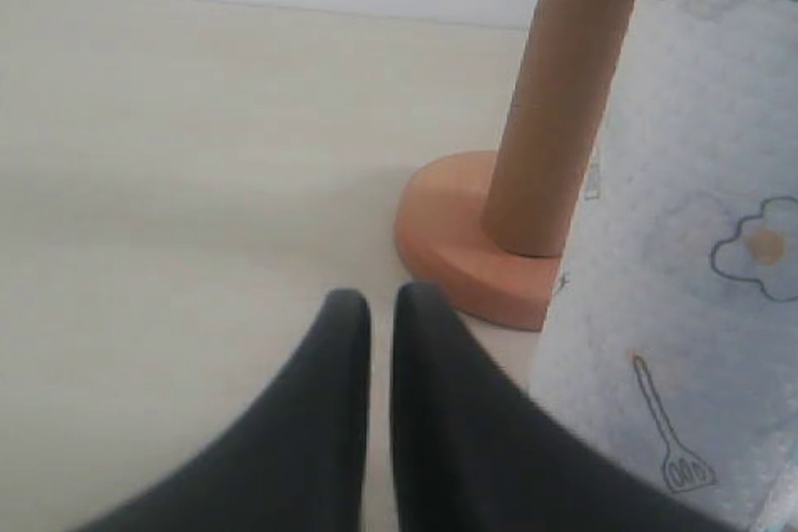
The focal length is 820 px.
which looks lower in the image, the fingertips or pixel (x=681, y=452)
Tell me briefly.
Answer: In the image, pixel (x=681, y=452) appears lower than the fingertips.
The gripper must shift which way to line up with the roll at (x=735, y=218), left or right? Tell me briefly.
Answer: Hmm, right.
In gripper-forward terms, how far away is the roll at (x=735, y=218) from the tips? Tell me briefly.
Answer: 5.8 cm.
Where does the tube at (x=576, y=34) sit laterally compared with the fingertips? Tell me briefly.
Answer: 8.1 cm right, more or less.
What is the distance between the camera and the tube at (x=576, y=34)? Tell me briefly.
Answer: Its depth is about 35.3 cm.
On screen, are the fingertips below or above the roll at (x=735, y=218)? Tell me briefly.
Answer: The fingertips appear below the roll at (x=735, y=218) in the 2D image.
